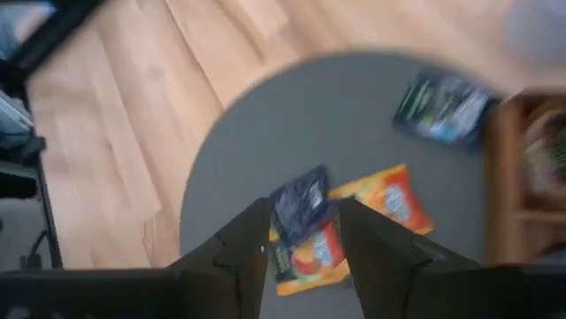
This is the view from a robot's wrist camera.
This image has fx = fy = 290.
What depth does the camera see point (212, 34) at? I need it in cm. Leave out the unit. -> 40.0
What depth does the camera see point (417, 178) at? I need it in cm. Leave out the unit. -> 26.3
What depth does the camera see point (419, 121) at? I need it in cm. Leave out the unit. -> 26.8
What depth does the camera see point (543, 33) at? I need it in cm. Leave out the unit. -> 21.8
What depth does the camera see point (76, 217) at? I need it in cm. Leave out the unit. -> 42.6
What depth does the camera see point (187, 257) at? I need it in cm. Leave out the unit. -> 6.2
